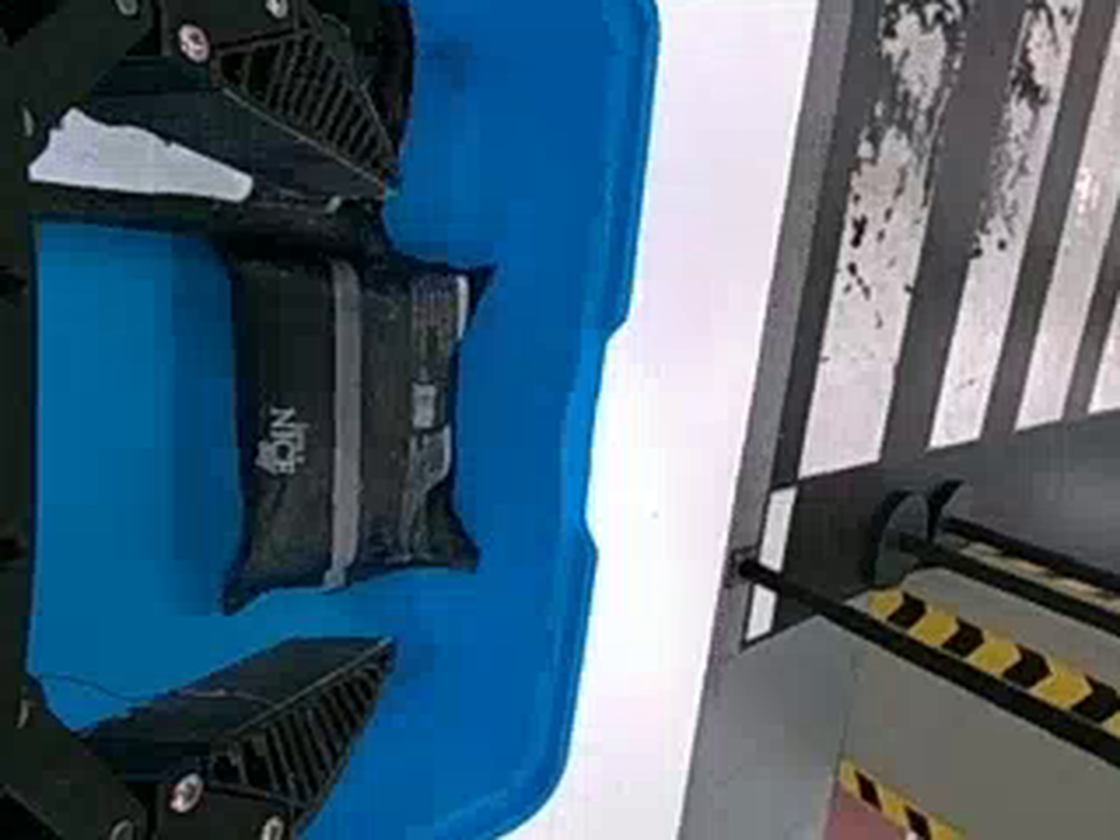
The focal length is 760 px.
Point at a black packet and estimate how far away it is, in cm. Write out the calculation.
Pixel: (348, 323)
Opposite edges: (355, 260), (355, 579)
Size in the image = 579 − 260 = 319 px
Physical size ≈ 11.0 cm
Distance from the camera = focal length × physical size / size in the image = 760 × 11.0 / 319 = 26.2 cm
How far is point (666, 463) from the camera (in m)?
0.421
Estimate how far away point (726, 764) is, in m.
2.070
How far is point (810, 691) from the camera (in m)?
2.304
